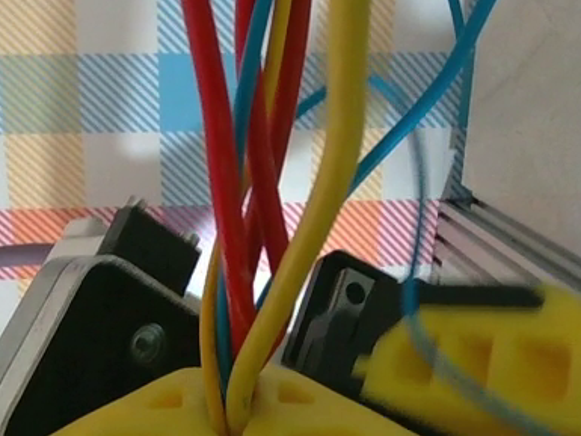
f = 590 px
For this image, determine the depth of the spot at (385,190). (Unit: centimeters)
It's roughly 72.8 centimeters from the lens.
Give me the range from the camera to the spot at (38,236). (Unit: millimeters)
Looks like 662 millimeters.
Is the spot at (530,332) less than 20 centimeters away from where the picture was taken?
Yes
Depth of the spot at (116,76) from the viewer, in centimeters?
The spot at (116,76) sits about 62.3 centimeters away.
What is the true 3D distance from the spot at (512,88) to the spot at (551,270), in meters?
0.174 meters or so.
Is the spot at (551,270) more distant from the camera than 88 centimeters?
No
